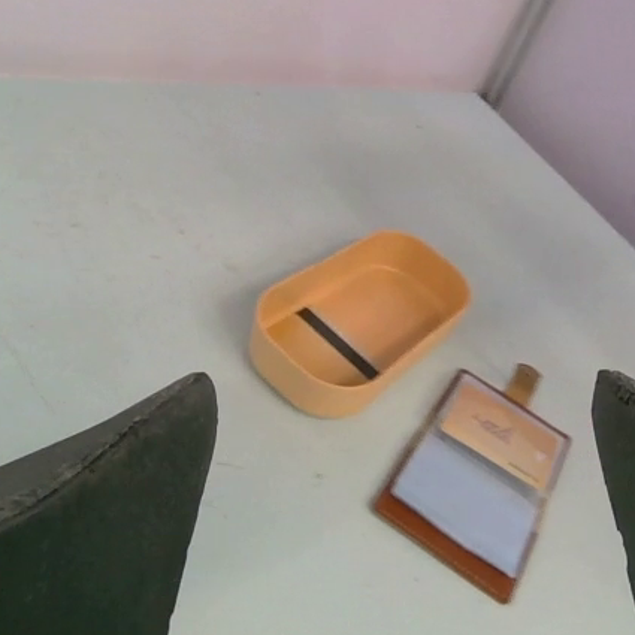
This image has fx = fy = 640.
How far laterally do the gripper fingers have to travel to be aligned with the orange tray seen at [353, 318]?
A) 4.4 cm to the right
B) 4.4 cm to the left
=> B
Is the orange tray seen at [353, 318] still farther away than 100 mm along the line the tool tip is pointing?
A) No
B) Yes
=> B
